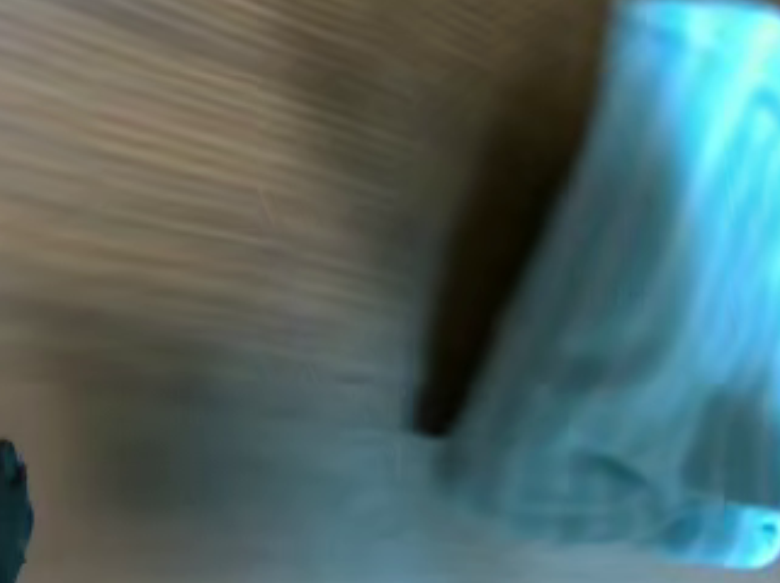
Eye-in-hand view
- hand lateral shift for the garment at pixel (761,280): 8.0 centimeters right.
- remaining stroke from fingertips to the garment at pixel (761,280): 8.2 centimeters.
